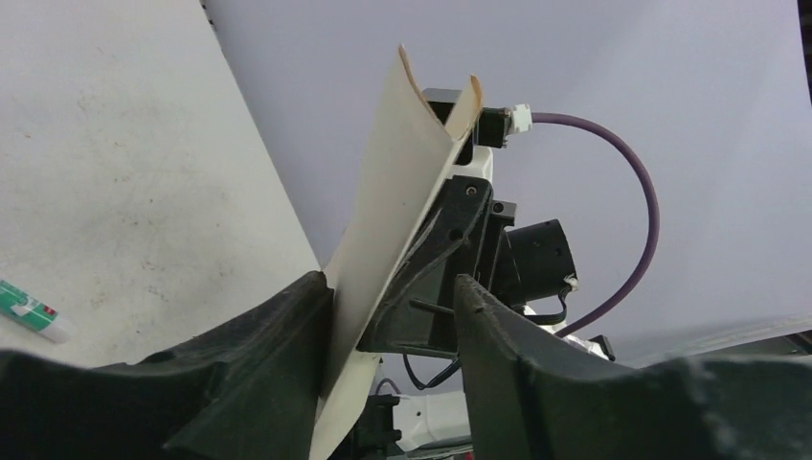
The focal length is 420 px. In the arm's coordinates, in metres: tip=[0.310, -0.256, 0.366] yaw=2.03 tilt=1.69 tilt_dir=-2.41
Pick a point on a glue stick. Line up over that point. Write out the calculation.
Glue stick: pixel (24, 309)
Spot straight below the gripper: left of the picture
Gap right in the picture ≈ -0.006 m (measured parallel to the ground, though from here the point appears right of the landing spot)
Gap up in the picture ≈ 0.121 m
Picture right, in the arm's axes = (cos(yaw), sin(yaw)) = (cos(2.03), sin(2.03)) = (-0.443, 0.896)
Picture up, in the arm's axes = (-sin(yaw), cos(yaw)) = (-0.896, -0.443)
Move = gap right × picture right + gap up × picture up = -0.006 × (-0.443, 0.896) + 0.121 × (-0.896, -0.443) = (-0.106, -0.059) m
New position = tip + move = (0.310, -0.256) + (-0.106, -0.059) = (0.204, -0.315) m
Length of the move = √((-0.106)² + (-0.059)²) = 0.121 m
Lined up before moving (within 0.02 m)? 0.121 ≥ 0.02, so no
